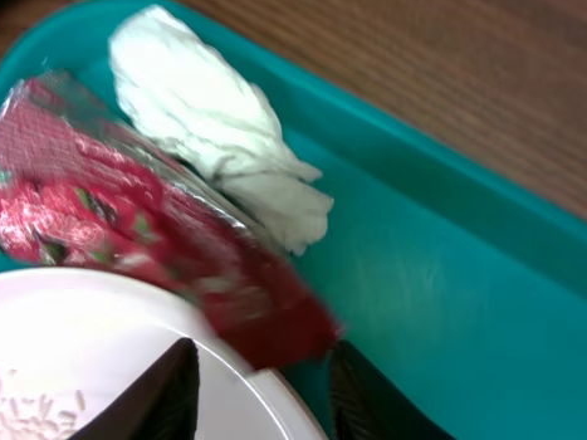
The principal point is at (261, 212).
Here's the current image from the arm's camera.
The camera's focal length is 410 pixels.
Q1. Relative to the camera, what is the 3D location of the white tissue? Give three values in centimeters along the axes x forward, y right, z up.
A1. [12.2, -1.7, 3.0]

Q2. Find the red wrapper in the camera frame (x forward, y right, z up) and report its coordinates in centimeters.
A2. [12.7, -6.1, 0.5]

